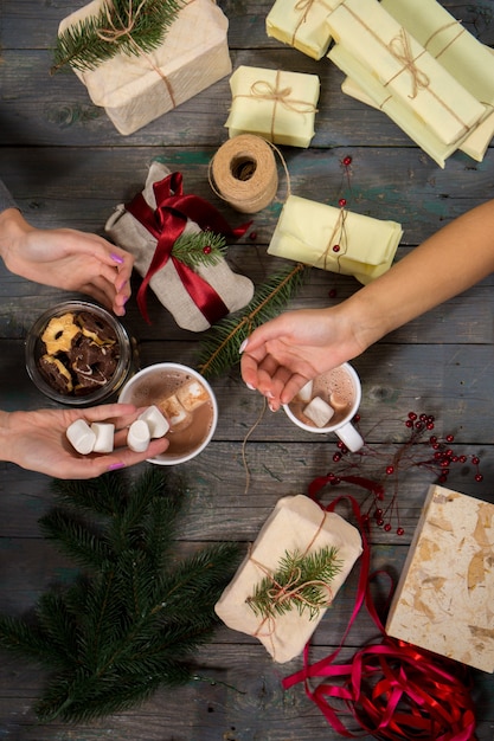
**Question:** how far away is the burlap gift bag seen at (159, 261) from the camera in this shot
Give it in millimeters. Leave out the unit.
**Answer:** 1040

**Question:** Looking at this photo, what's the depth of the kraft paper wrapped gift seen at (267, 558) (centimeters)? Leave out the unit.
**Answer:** 104.8

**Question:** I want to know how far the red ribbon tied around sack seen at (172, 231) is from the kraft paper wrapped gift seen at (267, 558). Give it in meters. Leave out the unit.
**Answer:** 0.338

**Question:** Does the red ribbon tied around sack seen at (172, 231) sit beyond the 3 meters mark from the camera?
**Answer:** no

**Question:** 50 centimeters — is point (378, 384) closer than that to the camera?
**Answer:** no

